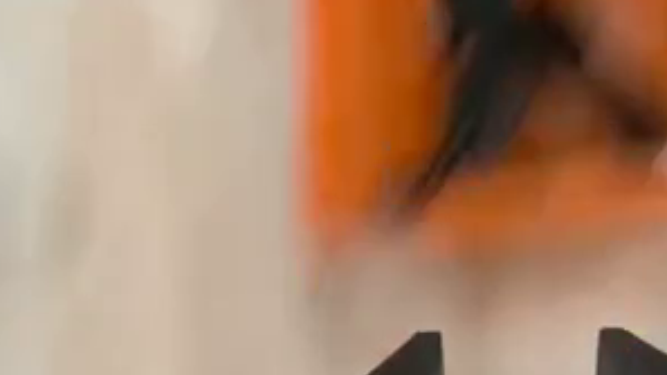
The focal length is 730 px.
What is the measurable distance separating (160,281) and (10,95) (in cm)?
11.1

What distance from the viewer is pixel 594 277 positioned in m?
0.20

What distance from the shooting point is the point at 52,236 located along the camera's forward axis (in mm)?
276

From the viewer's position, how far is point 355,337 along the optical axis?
217mm

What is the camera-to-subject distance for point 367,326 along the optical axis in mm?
217

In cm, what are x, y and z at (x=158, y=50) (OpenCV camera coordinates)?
(-6.3, -5.0, 28.8)

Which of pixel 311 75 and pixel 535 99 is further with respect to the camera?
pixel 535 99

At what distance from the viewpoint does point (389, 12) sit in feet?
0.78

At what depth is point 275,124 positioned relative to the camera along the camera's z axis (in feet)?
0.84

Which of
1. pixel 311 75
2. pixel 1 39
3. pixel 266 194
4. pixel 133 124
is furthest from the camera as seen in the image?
pixel 1 39

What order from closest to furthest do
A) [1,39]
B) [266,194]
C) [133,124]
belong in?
[266,194] → [133,124] → [1,39]

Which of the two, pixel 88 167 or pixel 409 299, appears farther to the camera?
pixel 88 167

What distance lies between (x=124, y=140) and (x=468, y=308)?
0.14 meters

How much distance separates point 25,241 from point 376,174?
0.474ft

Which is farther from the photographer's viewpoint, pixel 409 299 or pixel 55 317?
pixel 55 317

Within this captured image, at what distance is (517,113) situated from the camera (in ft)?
0.68

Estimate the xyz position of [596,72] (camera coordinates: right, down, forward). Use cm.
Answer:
(7.7, -3.4, 20.6)

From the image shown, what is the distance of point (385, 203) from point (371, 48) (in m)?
0.05

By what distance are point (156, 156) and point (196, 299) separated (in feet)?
0.19

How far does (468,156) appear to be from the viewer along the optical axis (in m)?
0.20

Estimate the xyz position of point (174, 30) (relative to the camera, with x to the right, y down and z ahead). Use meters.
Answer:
(-0.057, -0.058, 0.289)

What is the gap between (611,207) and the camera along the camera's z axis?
0.485 ft

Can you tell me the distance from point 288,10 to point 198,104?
4.6 centimetres
